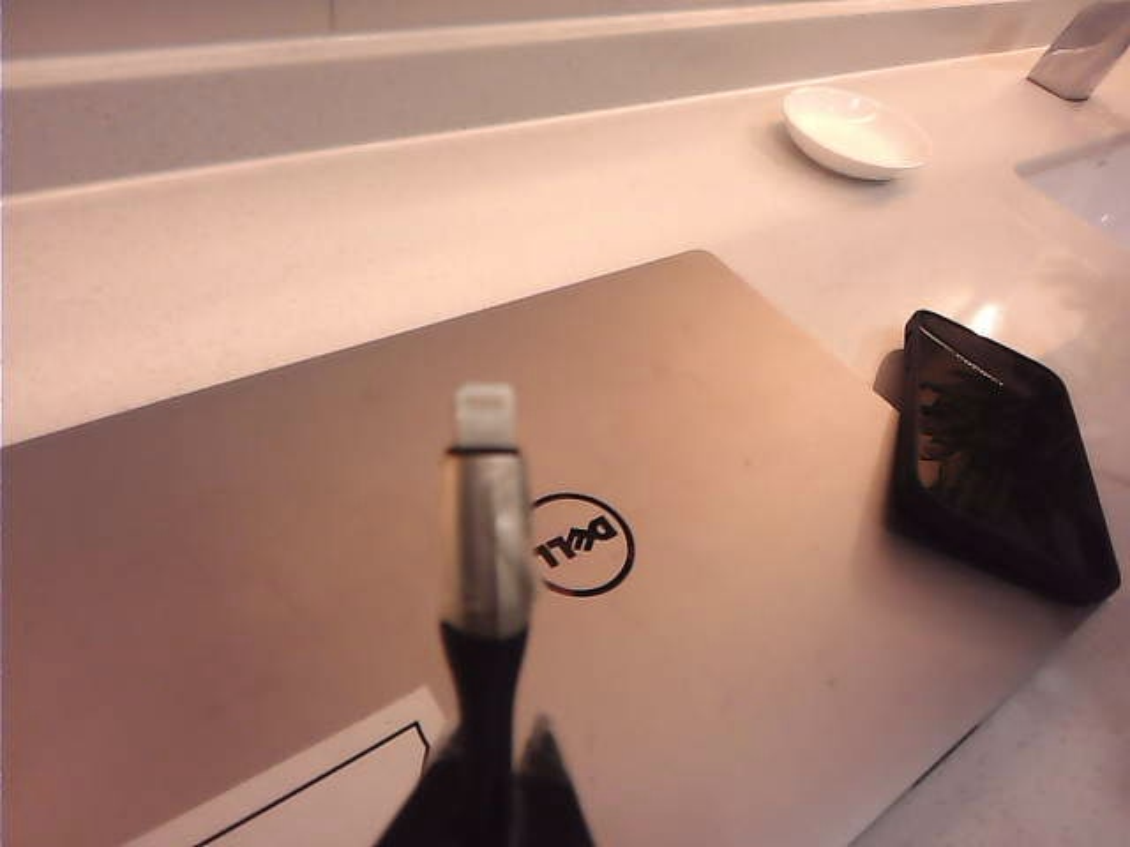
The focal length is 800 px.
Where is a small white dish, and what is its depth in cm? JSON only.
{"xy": [857, 133], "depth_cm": 56.1}
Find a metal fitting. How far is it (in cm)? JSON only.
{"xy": [1081, 50], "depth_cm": 69.5}
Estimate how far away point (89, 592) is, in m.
0.22
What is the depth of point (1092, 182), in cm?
59.9
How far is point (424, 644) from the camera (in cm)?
22.7
